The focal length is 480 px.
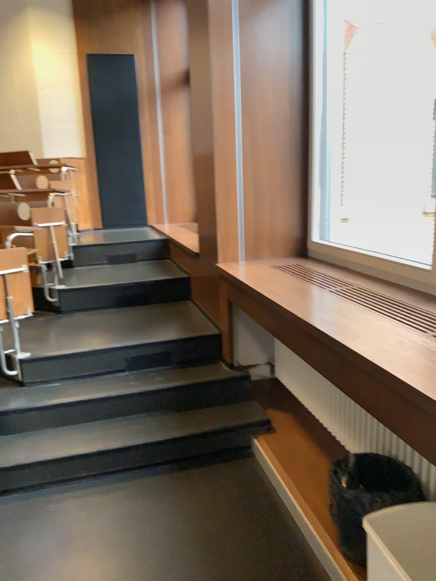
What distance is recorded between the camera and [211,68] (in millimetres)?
3152

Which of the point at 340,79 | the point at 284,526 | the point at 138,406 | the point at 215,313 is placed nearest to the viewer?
the point at 284,526

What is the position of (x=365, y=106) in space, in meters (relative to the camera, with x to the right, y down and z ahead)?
(0.95, -1.13, 3.09)

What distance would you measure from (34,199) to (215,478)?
2811 millimetres

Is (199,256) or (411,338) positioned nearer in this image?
(411,338)

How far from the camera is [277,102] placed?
2998 mm

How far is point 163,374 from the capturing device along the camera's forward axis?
3.06 meters

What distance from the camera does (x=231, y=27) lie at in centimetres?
284

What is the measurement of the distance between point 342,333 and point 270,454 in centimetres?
114

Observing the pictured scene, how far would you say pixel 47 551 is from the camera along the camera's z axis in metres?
2.04

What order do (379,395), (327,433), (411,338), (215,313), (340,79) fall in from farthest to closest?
(215,313) → (340,79) → (327,433) → (411,338) → (379,395)

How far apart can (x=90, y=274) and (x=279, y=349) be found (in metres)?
1.86

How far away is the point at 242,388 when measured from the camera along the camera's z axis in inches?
119

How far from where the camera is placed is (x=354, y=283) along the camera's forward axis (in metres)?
2.42

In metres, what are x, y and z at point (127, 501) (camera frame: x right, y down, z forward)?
(-0.43, 1.04, 2.31)

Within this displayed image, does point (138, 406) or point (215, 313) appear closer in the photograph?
point (138, 406)

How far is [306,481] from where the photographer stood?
7.47 ft

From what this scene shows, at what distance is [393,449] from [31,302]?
2.19 meters

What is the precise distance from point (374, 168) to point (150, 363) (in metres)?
1.94

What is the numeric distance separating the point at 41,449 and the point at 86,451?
242mm

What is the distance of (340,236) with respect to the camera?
128 inches

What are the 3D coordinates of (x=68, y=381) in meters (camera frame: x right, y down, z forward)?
(-0.91, 0.59, 2.95)

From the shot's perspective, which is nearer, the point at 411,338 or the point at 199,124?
the point at 411,338
